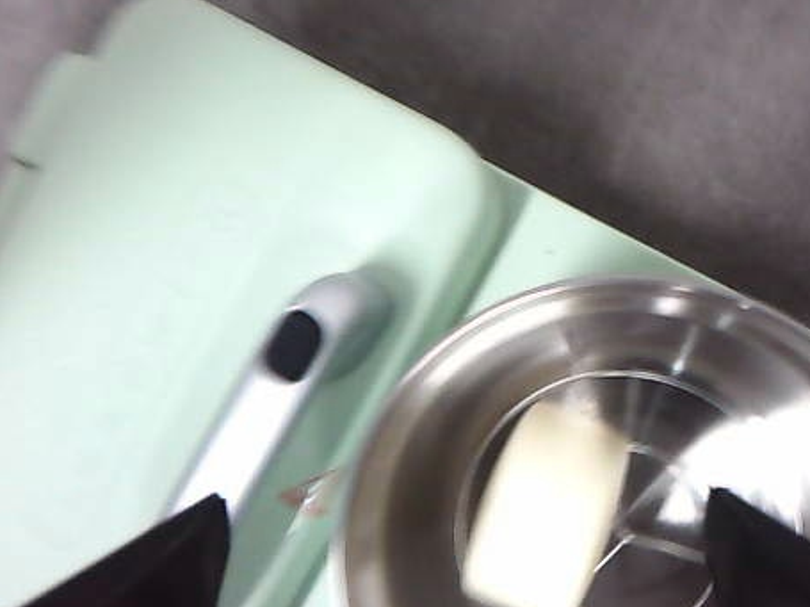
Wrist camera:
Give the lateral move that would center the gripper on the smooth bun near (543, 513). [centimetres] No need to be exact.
right 2

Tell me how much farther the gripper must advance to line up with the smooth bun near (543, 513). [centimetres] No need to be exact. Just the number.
8

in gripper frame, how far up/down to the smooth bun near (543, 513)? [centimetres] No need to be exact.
down 5

